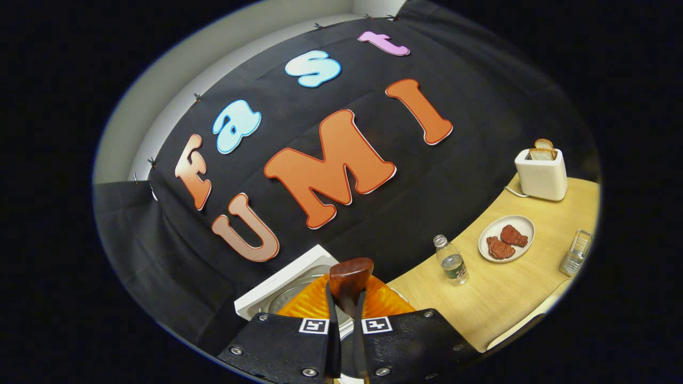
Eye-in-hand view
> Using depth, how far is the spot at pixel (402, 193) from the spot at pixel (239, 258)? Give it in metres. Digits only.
0.839
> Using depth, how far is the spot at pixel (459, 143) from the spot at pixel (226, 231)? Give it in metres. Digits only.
1.077
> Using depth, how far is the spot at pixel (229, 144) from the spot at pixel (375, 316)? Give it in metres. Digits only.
0.747
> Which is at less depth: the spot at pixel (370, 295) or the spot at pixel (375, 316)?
spot at pixel (375, 316)
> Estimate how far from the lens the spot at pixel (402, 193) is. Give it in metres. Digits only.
0.567
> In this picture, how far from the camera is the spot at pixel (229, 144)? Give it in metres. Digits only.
0.553
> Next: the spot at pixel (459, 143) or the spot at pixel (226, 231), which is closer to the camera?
spot at pixel (459, 143)
